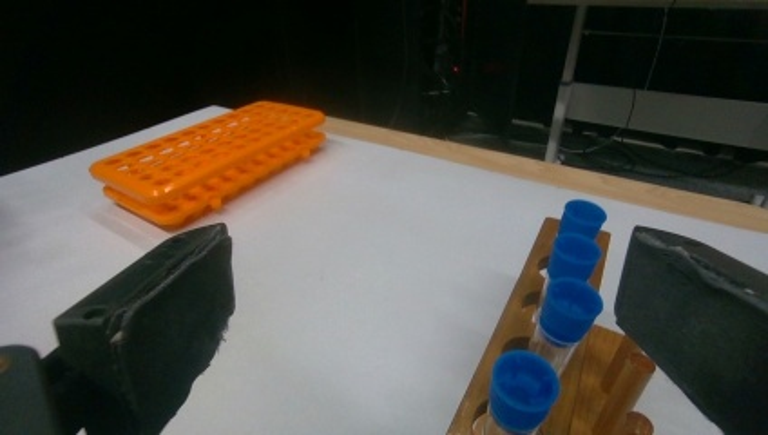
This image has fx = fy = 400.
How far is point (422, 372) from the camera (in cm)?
24.3
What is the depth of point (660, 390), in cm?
22.5
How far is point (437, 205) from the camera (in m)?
0.40
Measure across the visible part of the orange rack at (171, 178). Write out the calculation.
Actual size ~ 22.4 cm
Opposite edges: (117, 201), (312, 129)
Size in pixels = sqrt((312 - 117)**2 + (201 - 129)**2) = 208 px
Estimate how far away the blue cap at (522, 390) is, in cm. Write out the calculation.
Actual size ~ 1.6 cm
Opposite edges: (491, 390), (558, 390)
Size in pixels = 558 - 491 = 67 px
Distance from the camera = focal length * actual size / size in pixels = 400 * 1.6 / 67 = 9.6 cm
